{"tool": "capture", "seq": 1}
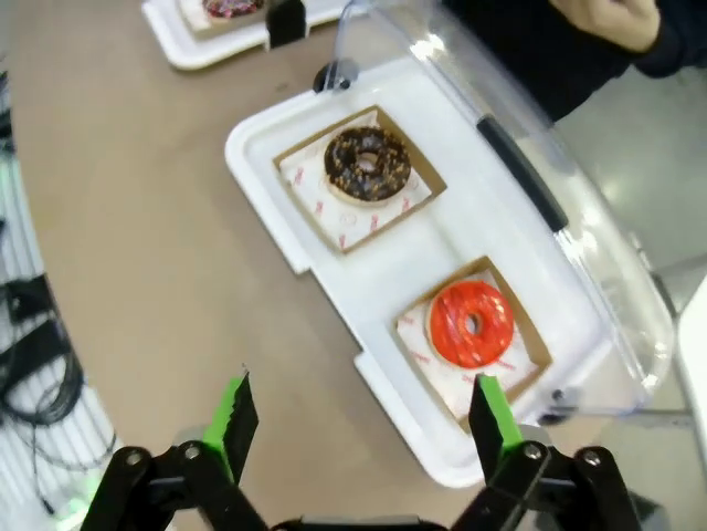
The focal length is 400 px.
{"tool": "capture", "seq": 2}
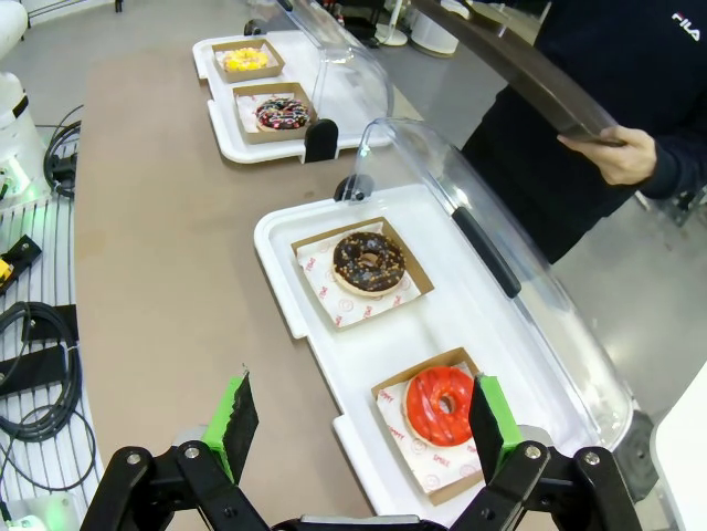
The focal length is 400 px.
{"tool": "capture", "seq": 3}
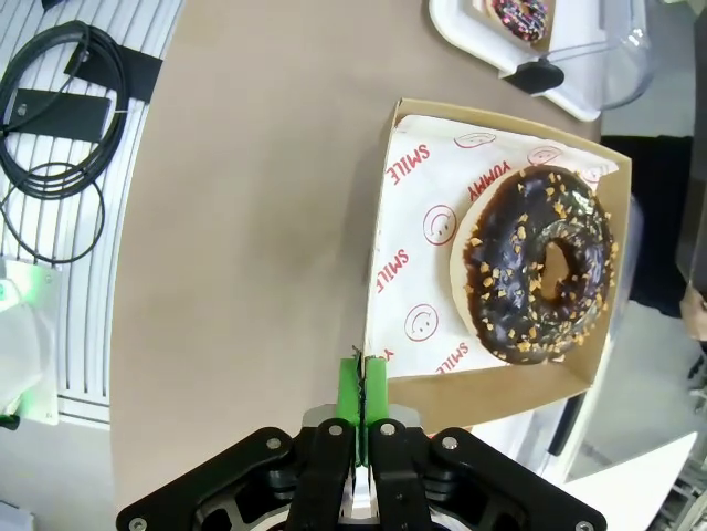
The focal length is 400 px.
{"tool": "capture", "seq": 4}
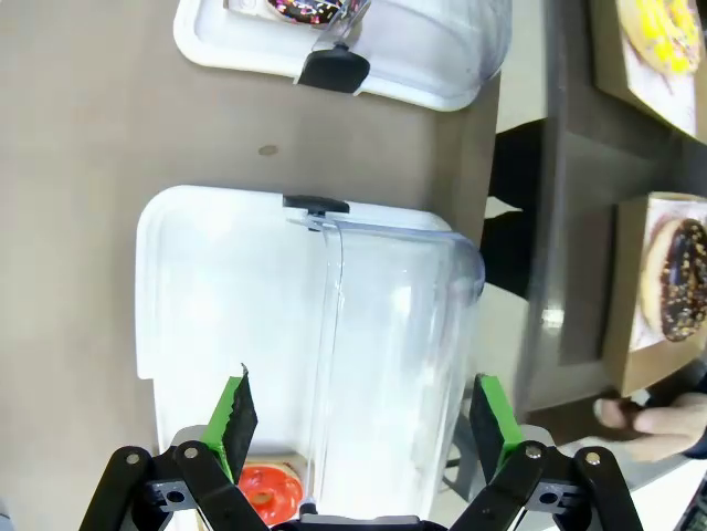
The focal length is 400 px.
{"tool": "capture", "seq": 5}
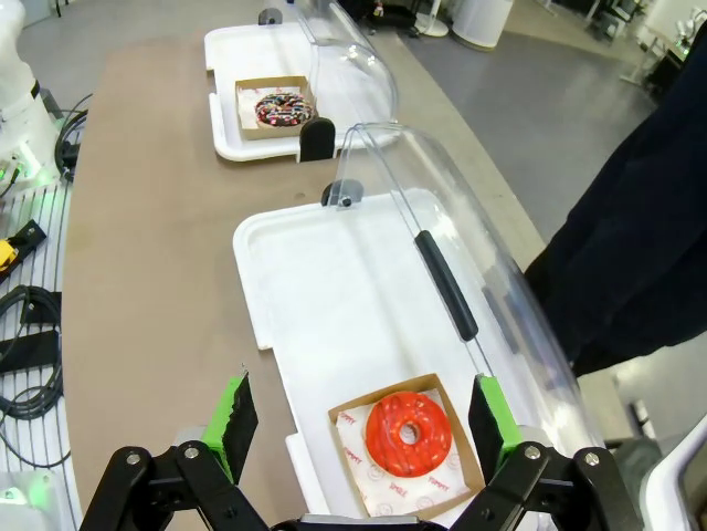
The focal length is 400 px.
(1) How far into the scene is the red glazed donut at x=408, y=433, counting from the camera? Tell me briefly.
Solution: Close to 39.9cm.
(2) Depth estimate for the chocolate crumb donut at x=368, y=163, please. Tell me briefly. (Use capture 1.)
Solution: Depth: 42.2cm.
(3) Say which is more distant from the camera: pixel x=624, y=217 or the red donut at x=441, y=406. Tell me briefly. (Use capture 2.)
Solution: Pixel x=624, y=217, by depth.
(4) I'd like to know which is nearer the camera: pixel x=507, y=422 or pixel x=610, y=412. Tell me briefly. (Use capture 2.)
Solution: The closer one is pixel x=507, y=422.
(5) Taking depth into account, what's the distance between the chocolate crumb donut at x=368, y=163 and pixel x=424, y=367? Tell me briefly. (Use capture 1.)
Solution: Estimated: 22.4cm.
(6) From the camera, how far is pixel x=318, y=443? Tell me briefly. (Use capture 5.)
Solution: Depth: 39.6cm.
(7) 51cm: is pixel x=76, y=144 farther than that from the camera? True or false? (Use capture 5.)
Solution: true
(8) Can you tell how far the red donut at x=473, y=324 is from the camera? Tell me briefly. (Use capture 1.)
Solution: Depth: 39.9cm.
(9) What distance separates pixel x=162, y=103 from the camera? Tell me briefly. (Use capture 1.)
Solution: That's 42.5cm.
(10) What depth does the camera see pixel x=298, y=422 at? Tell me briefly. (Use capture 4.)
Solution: Roughly 40.5cm.
